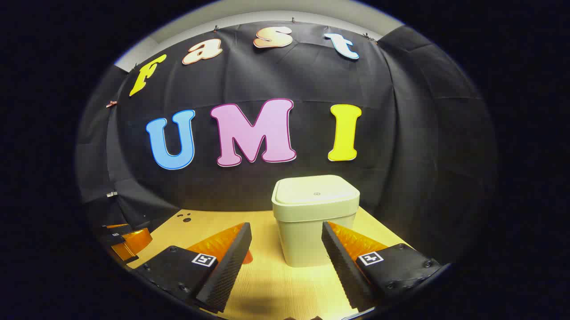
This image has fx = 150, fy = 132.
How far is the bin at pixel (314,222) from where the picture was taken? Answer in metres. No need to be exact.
Its depth is about 0.27 m.
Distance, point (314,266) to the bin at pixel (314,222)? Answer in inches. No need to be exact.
~9 in
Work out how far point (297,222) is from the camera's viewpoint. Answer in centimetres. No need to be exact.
Depth: 27 cm.
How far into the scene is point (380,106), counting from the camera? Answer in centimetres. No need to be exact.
The depth is 57 cm.
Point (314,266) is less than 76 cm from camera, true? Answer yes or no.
Yes.
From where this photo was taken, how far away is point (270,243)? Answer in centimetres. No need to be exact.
I'd estimate 47 cm.
